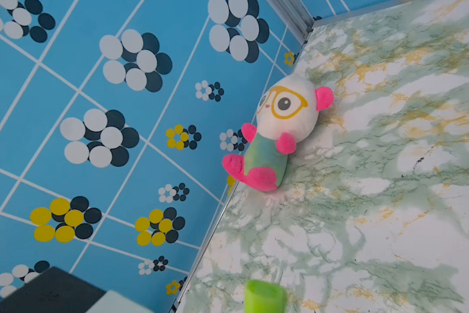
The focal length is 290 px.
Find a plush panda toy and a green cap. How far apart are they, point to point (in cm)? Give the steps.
Plush panda toy: pixel (291, 106), depth: about 45.7 cm
Green cap: pixel (264, 305), depth: about 8.3 cm
Offset in the image plane: about 15.3 cm
Depth offset = 45.7 - 8.3 = 37.4 cm
Straight-line distance = sqrt(offset in the image plane^2 + depth offset^2) = sqrt(15.3^2 + 37.4^2) = 40.4 cm
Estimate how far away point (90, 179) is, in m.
0.505
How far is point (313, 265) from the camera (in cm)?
39.3
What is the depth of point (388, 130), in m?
0.398
